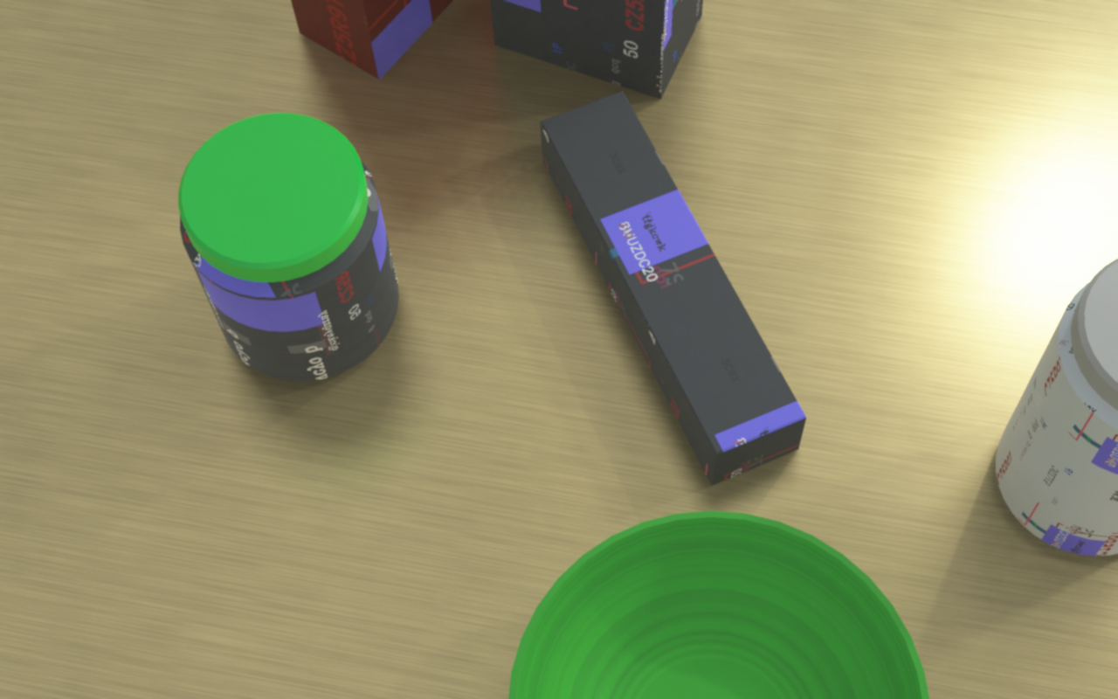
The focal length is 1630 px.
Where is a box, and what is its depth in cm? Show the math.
Pixel: (671, 289)
Endpoints: (579, 107), (764, 462)
Size in pixels = √((764 − 579)² + (462 − 107)²) = 400 px
Actual size ≈ 20.3 cm
Distance = focal length × actual size ÷ size in pixels = 1630 × 20.3 ÷ 400 = 82.7 cm
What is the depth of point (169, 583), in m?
0.740
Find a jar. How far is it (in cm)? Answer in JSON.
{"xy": [289, 245], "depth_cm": 69.6}
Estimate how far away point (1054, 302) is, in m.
0.794
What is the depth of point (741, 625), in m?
0.714
